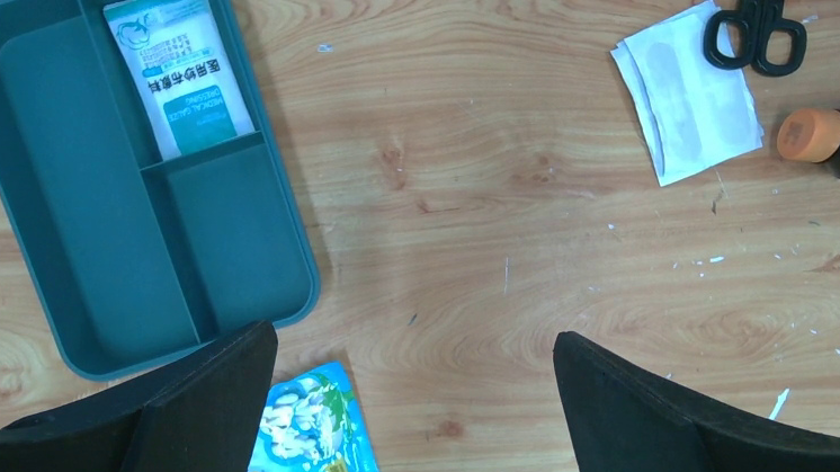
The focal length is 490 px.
**Question:** If the picture were gradually cropped from its left side, which of the brown bottle at (832,137) or the white packet at (162,28) would survive longer?
[a] the brown bottle
[b] the white packet
**Answer:** a

**Question:** If the arm slides the brown bottle at (832,137) to the right in the image, does that move it toward or away from the white packet at (162,28)?
[a] toward
[b] away from
**Answer:** b

**Question:** Sweeping upward from the bottom border of the picture, would the brown bottle at (832,137) be reached before the white packet at (162,28)?
[a] yes
[b] no
**Answer:** a

